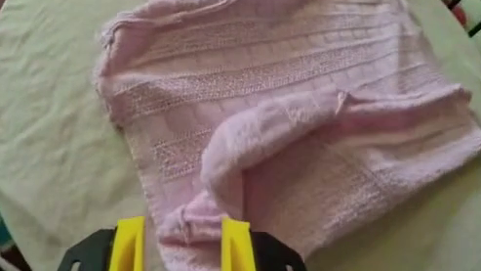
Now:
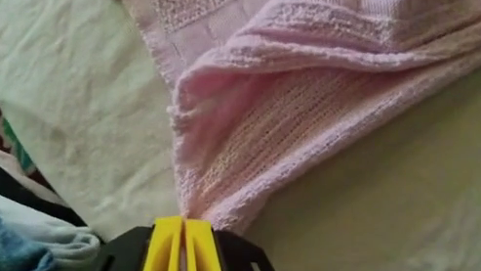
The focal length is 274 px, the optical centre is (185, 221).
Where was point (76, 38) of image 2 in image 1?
[79, 156]
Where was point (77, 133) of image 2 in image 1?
[72, 245]
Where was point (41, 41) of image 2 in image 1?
[43, 144]
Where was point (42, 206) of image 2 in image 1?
out of view
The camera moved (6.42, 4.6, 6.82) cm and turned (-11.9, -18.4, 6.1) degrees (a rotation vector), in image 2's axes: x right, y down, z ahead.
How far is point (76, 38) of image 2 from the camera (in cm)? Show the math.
Match in image 1: (79, 156)
Lens distortion: too large to triangulate
Depth ≈ 19.9 cm
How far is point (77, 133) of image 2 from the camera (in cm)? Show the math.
Match in image 1: (72, 245)
Lens distortion: too large to triangulate
Depth ≈ 20.8 cm
